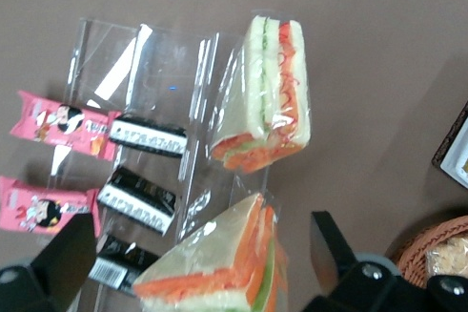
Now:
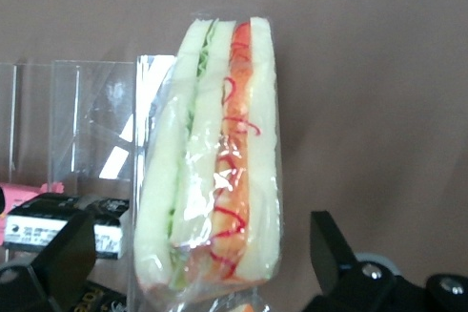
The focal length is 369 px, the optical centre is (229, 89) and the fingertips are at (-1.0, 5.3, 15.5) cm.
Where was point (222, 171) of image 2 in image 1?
[284, 98]
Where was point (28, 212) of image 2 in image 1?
[127, 120]
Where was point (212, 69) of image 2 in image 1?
[270, 46]
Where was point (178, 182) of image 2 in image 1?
[263, 99]
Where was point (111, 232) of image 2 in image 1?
[180, 140]
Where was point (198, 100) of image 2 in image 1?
[266, 62]
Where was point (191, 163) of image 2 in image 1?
[268, 92]
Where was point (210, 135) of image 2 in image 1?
[275, 81]
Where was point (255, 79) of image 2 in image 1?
[296, 56]
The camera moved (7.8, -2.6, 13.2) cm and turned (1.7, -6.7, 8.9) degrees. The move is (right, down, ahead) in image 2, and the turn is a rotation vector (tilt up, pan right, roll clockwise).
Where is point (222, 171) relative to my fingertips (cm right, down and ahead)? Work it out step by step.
Same point in image 1: (284, 98)
Lens distortion: small
With the camera's turn undone = (284, 98) rotated by (-1.7, 6.7, -8.9) degrees = (331, 97)
Shift in x = 331 - 222 = 109 px
Pixels from centre = 331 - 229 = 102 px
Depth = (focal length * move right - pixels from centre * move ahead) / shift = (369 * 7.8 - 102 * 13.2) / 109 = (2878.2 - 1346.4) / 109 = 1531.8 / 109 = 14.1 cm
Right of the camera = (x - centre x) * depth / focal length = (222 - 229) * 14.1 / 369 = -0.3 cm
Down from the camera = (y - centre y) * depth / focal length = (171 - 89) * 14.1 / 369 = 3.1 cm
Offset = (right, down, depth) - fingertips = (-0.3, 3.1, 14.1) - (-1.0, 5.3, 15.5) = (0.7, -2.2, -1.4) cm
Between the fingers? no
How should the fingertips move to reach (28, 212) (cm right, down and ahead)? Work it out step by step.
Same point in image 1: (127, 120)
Lens distortion: small
With the camera's turn undone = (127, 120) rotated by (-1.7, 6.7, -8.9) degrees = (178, 142)
Shift in x = 178 - 28 = 150 px
Pixels from centre = 178 - 229 = -51 px
Depth = (focal length * move right - pixels from centre * move ahead) / shift = (369 * 7.8 - (-51) * 13.2) / 150 = (2878.2 - (-673.2)) / 150 = 3551.4 / 150 = 23.7 cm
Right of the camera ≈ -13.1 cm
Down from the camera ≈ 8.0 cm
Offset = (right, down, depth) - fingertips = (-13.1, 8.0, 23.7) - (-1.0, 5.3, 15.5) = (-12.1, 2.7, 8.2) cm
Between the fingers? no
